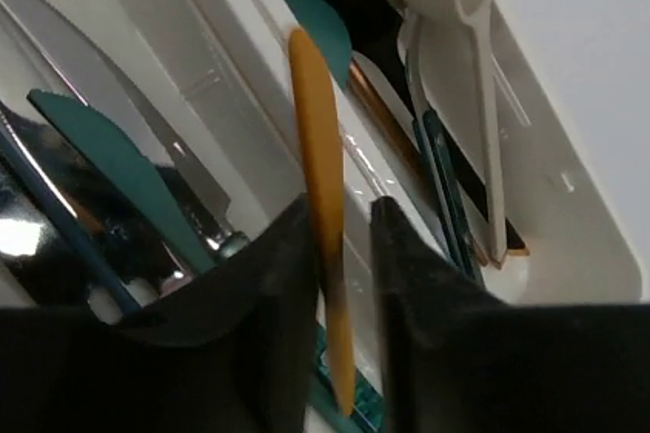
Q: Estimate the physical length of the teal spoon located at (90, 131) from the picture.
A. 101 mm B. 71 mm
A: B
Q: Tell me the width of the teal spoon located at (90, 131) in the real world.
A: 12 mm
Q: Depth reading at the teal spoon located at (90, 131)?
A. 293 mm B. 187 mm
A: B
